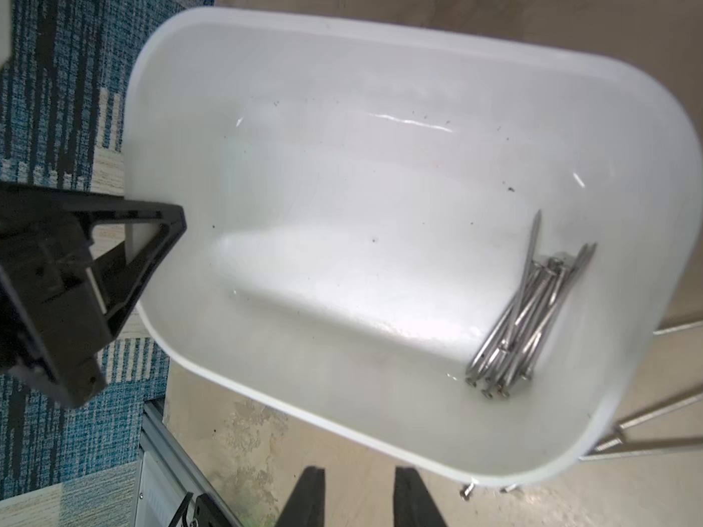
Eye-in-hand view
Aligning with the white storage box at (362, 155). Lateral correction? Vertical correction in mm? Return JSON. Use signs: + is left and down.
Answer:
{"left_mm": -1, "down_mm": -68}
